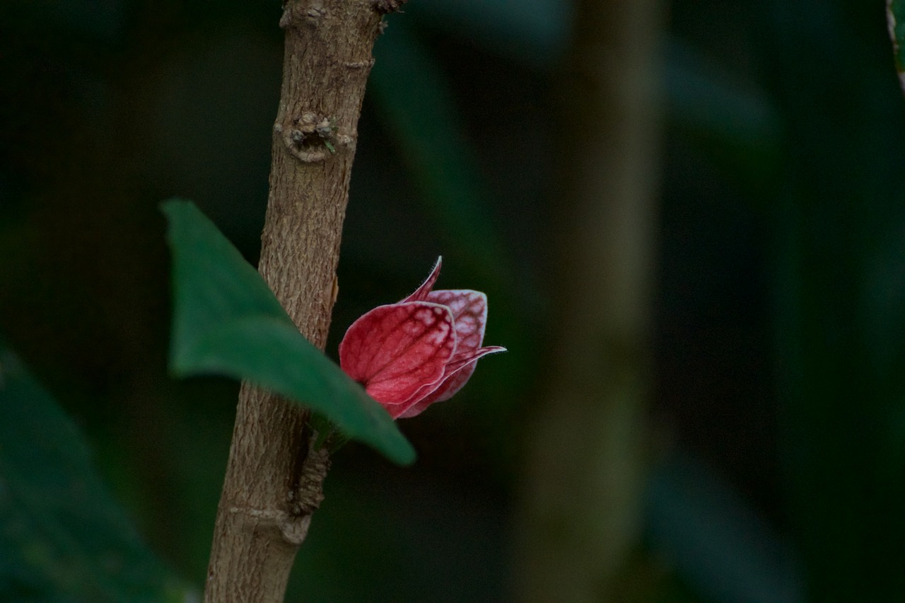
Of the green leaf at 258,335 and the pink flower at 417,347, the more distant from the viewpoint is the pink flower.
Edge to edge, the pink flower at 417,347 spans 2.2 cm.
Measured point to point, the green leaf at 258,335 and the pink flower at 417,347 are 5.5 cm apart.
